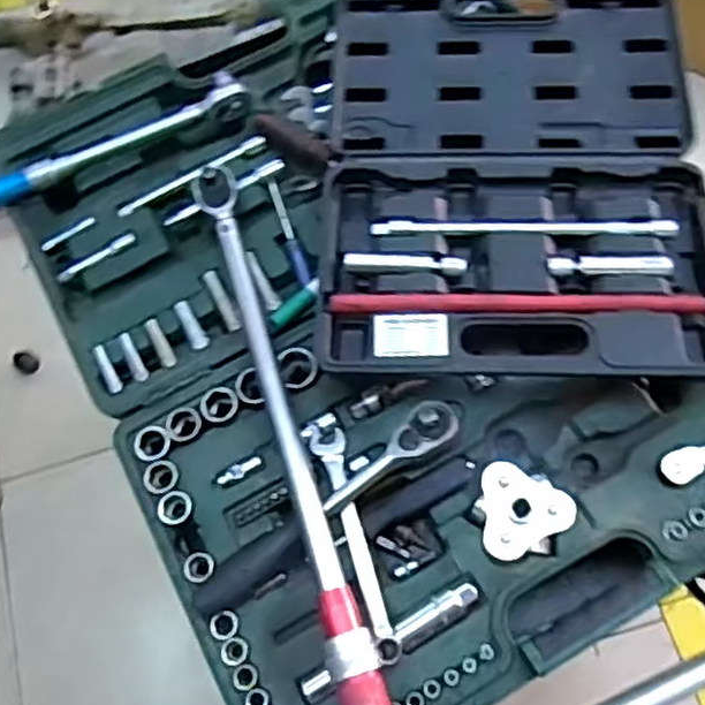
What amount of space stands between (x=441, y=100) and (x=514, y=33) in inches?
4.07

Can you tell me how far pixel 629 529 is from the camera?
0.607m

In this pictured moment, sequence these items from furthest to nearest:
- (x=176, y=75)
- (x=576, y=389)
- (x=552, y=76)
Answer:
(x=176, y=75) > (x=552, y=76) > (x=576, y=389)

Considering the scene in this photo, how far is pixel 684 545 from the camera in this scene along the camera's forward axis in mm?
594

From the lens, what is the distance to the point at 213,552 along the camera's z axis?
0.641 metres

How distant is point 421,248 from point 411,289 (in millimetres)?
43

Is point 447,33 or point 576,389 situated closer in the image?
point 576,389

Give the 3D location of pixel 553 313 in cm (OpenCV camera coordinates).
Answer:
(16.2, -3.1, 62.5)

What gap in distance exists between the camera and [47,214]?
0.774 meters

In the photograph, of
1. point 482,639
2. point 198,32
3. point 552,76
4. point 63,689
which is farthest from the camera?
point 198,32

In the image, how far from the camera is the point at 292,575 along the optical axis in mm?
636

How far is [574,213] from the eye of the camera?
691 mm

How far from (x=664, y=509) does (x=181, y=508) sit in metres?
0.389

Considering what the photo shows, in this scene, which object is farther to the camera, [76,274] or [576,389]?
[76,274]

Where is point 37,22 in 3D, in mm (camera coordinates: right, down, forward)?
(-742, -778, 1853)

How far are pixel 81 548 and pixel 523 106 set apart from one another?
123.2cm

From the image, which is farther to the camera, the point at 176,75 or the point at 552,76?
the point at 176,75

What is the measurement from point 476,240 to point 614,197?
0.418 ft

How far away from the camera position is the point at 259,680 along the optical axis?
60.0 centimetres

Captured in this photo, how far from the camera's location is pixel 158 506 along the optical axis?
65.1 centimetres

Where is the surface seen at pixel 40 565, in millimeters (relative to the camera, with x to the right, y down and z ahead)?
(-597, 407, 1538)

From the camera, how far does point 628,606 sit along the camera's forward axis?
577mm

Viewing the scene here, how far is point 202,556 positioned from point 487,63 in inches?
20.29
